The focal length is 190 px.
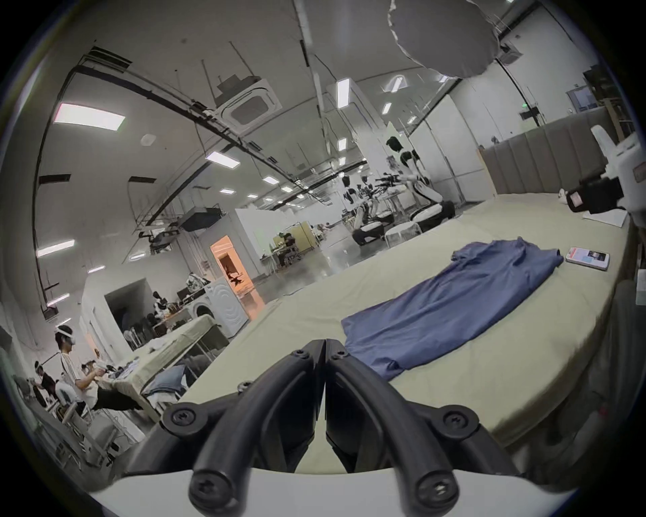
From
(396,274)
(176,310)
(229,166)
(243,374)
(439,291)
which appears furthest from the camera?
(229,166)

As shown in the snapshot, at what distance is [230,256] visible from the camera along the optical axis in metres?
7.508

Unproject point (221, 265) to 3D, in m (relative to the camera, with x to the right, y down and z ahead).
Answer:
(-4.415, 0.258, 7.550)

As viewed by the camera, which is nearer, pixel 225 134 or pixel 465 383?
pixel 465 383

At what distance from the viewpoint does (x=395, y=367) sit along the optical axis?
315mm

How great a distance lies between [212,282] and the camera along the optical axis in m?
2.502

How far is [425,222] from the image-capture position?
2.422 m

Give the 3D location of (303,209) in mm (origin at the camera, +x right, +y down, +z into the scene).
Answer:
(-893, -2236, 8287)

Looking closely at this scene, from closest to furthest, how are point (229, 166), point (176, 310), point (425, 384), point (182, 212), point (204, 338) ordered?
1. point (425, 384)
2. point (204, 338)
3. point (176, 310)
4. point (229, 166)
5. point (182, 212)

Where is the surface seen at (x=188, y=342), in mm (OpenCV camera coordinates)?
(-1213, 748, 1338)

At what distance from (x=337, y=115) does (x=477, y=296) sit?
7939mm

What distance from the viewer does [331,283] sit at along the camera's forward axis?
112.6 cm

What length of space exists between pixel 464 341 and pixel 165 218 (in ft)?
29.078

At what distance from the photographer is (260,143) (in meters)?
6.702

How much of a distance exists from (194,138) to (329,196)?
19.207 ft

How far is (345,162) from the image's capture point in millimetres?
8051

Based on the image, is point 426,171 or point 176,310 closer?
point 176,310

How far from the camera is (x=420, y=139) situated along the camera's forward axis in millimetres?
3210

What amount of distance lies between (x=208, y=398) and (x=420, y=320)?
71.9cm

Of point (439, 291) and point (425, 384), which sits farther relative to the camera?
point (439, 291)

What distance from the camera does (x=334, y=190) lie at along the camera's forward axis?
26.641ft

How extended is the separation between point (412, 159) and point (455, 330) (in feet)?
8.681

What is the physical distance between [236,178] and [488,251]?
9.208 meters
